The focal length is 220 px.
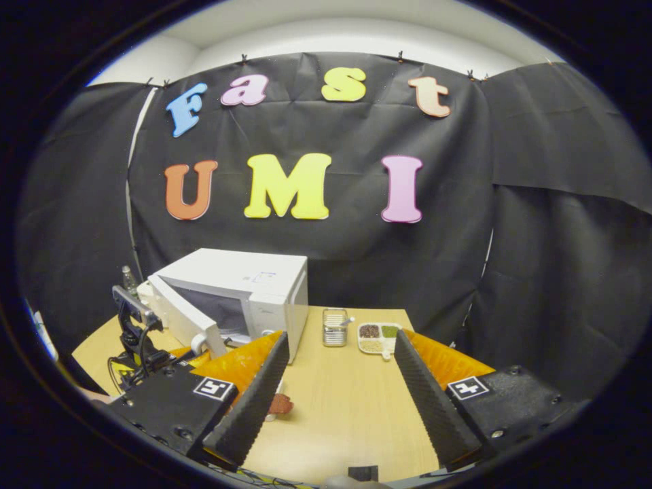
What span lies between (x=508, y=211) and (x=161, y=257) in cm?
169.6

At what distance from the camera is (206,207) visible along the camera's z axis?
2.901 ft

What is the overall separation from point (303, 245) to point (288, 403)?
696mm

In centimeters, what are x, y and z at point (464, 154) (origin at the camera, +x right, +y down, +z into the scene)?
(59.8, -45.4, 73.0)

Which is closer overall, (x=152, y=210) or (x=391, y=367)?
(x=391, y=367)

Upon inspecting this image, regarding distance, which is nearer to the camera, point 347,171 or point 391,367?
point 391,367

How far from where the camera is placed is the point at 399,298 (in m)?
0.91

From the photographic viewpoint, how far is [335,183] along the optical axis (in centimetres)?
85.3

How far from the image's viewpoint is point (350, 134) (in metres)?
0.80

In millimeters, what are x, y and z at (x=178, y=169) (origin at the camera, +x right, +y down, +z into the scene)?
(-728, -422, 828)

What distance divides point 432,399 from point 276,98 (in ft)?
3.66

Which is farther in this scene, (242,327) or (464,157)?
(464,157)

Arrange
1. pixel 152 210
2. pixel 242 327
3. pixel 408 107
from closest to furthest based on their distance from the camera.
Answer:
1. pixel 242 327
2. pixel 408 107
3. pixel 152 210

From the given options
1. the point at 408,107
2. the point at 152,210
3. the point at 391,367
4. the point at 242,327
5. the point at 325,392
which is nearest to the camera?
the point at 325,392

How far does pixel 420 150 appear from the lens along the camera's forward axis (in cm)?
75.1

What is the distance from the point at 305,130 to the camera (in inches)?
31.75

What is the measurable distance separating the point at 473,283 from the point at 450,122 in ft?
2.79

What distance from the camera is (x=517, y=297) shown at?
57.6 cm

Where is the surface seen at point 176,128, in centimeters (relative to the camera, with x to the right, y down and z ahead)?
(-78.1, -68.3, 76.1)

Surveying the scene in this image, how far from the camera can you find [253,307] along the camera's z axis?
1.436 feet

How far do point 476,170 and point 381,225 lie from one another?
532 millimetres

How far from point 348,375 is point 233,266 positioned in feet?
1.57

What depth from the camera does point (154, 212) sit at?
875mm
